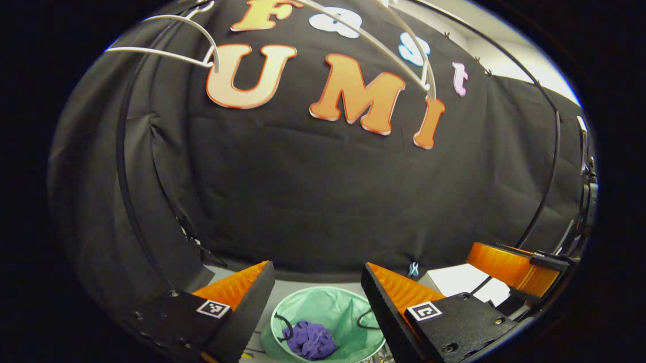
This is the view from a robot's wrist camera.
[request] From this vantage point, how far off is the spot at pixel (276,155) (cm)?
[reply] roughly 67.4 cm
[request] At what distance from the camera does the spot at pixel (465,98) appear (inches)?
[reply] roughly 24.5 in
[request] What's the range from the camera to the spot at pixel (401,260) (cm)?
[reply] roughly 99.9 cm
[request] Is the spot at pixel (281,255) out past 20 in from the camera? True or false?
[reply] true
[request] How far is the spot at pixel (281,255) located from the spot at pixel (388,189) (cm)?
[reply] roughly 67.8 cm
